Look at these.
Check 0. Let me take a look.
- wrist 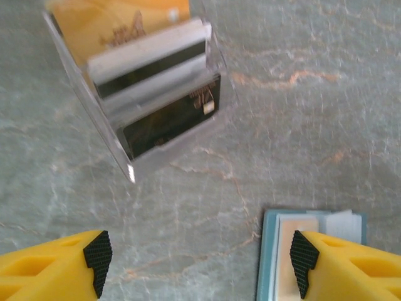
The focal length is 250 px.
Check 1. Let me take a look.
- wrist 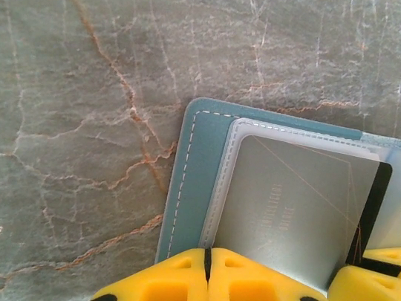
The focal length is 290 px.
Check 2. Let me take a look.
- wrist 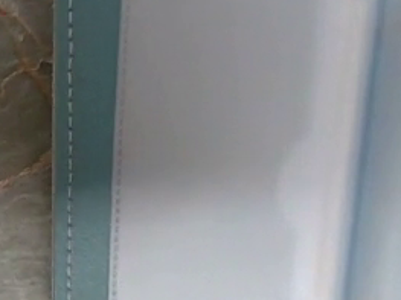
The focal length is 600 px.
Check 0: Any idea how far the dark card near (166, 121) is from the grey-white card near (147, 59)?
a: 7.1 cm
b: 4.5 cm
b
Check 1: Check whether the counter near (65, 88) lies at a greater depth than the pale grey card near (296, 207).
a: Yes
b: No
b
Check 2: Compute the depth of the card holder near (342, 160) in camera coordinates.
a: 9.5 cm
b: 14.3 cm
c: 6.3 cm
b
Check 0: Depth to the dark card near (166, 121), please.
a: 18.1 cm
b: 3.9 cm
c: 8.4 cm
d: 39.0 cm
a
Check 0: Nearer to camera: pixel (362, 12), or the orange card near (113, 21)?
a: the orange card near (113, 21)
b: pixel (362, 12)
a
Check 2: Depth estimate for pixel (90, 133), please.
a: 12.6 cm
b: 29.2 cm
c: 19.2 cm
a
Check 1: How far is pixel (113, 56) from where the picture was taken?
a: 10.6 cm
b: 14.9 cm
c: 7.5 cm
c
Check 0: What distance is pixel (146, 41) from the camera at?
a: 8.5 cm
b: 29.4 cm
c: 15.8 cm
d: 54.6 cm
c
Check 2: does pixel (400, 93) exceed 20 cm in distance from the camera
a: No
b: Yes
a
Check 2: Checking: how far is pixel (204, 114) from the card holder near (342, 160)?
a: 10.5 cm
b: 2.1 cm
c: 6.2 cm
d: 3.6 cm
d
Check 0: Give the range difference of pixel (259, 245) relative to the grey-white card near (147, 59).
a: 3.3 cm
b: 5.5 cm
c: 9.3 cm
c
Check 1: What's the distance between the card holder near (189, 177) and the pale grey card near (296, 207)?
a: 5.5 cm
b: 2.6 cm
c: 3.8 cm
c
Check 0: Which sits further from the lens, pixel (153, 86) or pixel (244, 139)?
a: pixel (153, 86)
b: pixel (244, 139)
b
